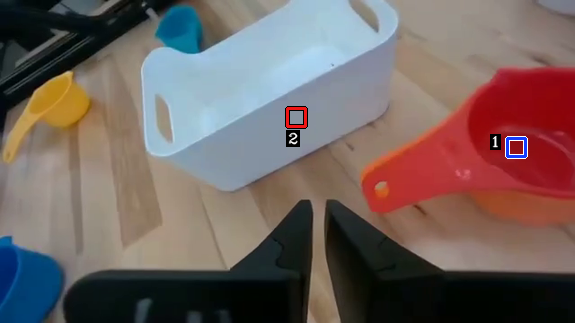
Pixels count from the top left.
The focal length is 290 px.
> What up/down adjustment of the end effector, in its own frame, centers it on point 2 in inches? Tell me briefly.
Moving 0.6 inches up aligns it.
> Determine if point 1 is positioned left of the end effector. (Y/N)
N.
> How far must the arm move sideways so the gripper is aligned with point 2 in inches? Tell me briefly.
0.3 inches left or so.
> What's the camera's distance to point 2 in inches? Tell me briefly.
That's 8.1 inches.
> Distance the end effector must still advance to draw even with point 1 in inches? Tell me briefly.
That'd be 3.3 inches.
